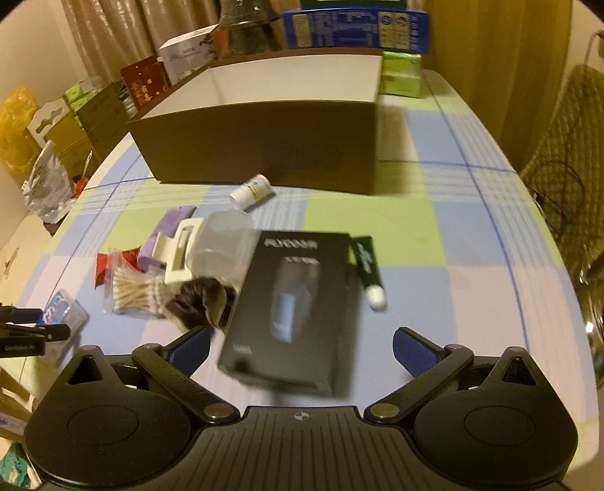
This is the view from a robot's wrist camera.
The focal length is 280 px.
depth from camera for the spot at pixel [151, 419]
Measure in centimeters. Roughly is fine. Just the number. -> 5
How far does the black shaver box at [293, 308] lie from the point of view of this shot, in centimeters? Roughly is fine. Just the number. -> 19
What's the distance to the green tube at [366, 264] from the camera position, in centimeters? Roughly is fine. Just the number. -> 25
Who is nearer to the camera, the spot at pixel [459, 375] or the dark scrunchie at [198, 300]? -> spot at pixel [459, 375]
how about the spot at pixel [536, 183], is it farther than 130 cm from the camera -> No.
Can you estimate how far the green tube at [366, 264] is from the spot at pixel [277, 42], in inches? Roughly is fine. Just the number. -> 21
